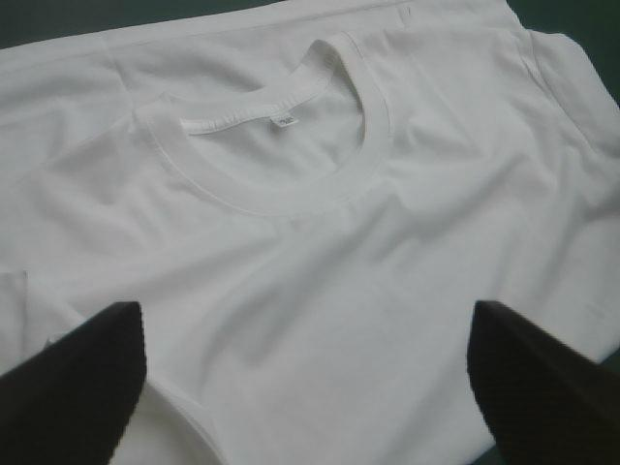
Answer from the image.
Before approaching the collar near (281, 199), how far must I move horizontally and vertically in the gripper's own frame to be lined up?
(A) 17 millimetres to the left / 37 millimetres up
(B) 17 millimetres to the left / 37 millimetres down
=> B
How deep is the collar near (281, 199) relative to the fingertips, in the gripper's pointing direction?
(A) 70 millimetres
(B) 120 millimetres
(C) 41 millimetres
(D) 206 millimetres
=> D
